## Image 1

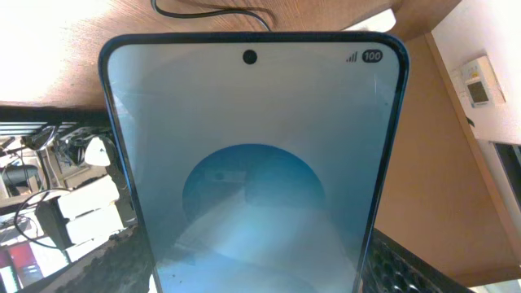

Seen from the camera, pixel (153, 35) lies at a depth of 6 cm.
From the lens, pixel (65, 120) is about 42 cm away.
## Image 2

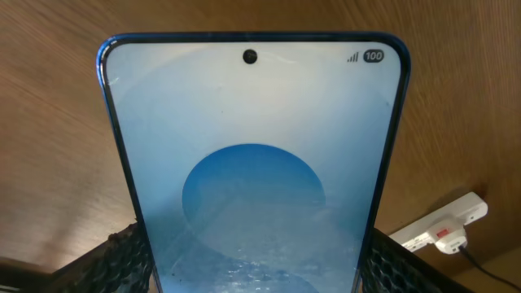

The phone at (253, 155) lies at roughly 7 cm from the camera.
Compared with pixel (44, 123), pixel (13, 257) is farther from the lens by 10 cm.
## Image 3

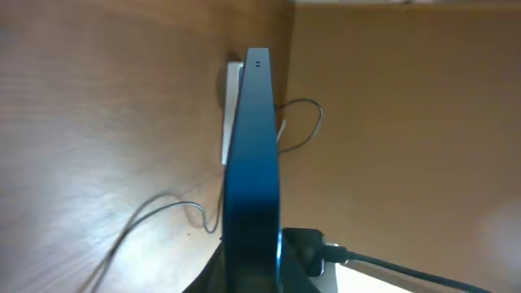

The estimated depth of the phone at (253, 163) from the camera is 7 cm.
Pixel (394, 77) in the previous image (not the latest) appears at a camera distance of 6 cm.
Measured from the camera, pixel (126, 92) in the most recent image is 30 cm away.
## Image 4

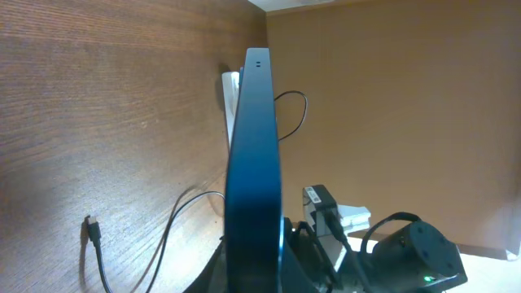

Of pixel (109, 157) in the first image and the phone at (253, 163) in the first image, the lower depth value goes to the phone at (253, 163) in the first image.
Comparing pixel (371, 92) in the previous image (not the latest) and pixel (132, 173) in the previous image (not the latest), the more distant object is pixel (371, 92) in the previous image (not the latest).
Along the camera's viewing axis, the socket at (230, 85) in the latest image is 60 cm out.
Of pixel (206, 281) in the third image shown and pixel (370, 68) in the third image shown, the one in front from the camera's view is pixel (206, 281) in the third image shown.
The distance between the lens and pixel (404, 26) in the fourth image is 80 cm.
